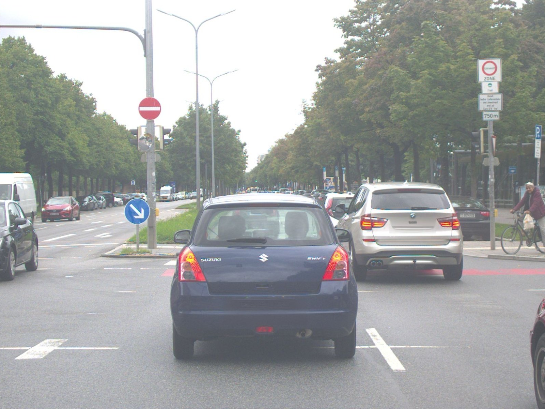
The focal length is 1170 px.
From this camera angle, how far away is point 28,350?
37.2 ft

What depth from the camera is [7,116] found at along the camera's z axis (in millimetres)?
71269

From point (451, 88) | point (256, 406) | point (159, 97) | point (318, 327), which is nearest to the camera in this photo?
point (256, 406)

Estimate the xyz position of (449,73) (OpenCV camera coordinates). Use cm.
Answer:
(646, -476, 4274)

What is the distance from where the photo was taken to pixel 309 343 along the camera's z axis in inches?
386

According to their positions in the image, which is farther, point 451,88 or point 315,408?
point 451,88

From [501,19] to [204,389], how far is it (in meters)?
37.0

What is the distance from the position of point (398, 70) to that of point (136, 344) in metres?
39.9

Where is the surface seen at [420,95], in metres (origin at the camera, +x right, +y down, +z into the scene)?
(5.37, -3.92, 42.24)

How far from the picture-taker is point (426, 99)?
42002 millimetres

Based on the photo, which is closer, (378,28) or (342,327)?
(342,327)

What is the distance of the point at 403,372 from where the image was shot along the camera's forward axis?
9.95 metres

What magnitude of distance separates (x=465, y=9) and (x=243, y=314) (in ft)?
121

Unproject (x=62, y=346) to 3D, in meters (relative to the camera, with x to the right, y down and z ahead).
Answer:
(-2.12, 1.42, 11.75)

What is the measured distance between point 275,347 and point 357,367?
2.43 feet

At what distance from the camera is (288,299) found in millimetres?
9732

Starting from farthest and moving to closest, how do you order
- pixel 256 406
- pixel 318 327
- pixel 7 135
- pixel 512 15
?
pixel 7 135, pixel 512 15, pixel 318 327, pixel 256 406

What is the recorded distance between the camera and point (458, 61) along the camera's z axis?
4382cm

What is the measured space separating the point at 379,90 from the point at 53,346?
42473 millimetres

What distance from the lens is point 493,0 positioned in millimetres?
42953

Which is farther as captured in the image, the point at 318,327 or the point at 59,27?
the point at 59,27

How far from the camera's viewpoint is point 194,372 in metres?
9.89

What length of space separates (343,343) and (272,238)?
1103 millimetres
